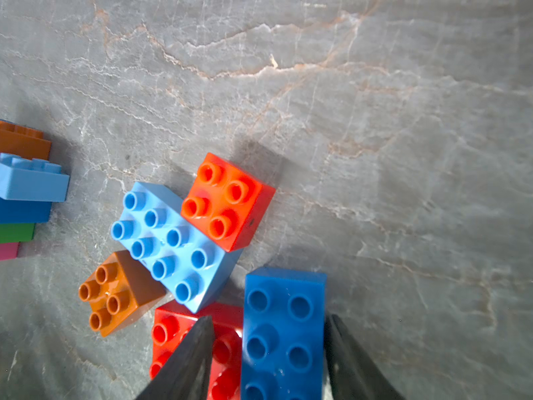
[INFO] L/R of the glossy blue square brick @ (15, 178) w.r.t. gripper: left
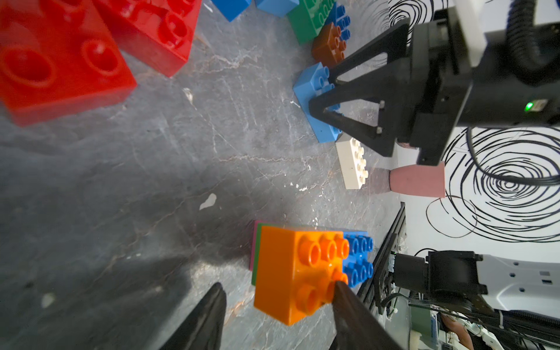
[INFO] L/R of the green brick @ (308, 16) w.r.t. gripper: right
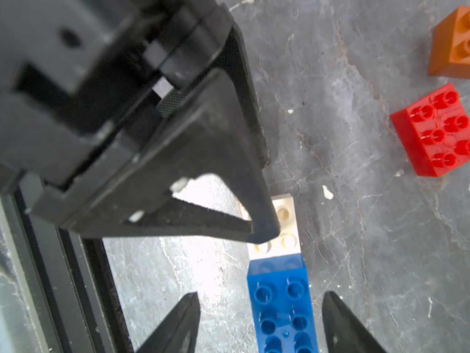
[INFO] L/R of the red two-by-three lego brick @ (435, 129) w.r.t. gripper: right
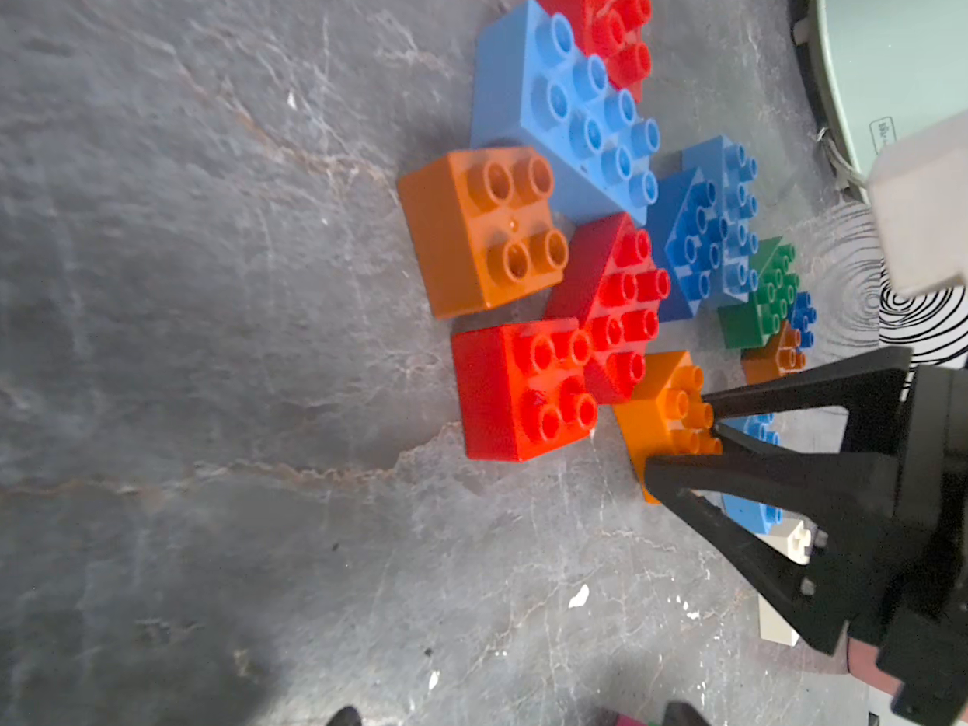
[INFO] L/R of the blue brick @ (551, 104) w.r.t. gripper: right
